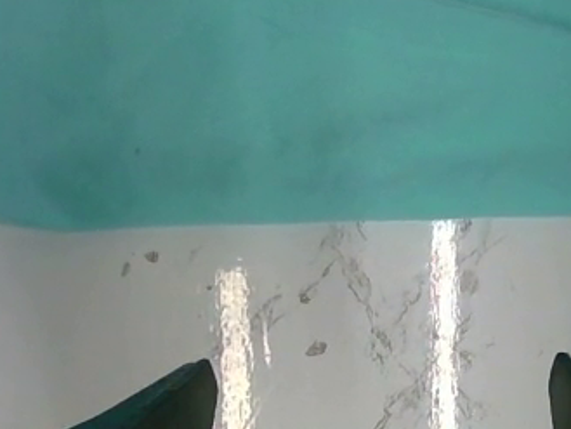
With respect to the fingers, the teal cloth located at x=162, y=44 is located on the left.
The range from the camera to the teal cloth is 275 mm.
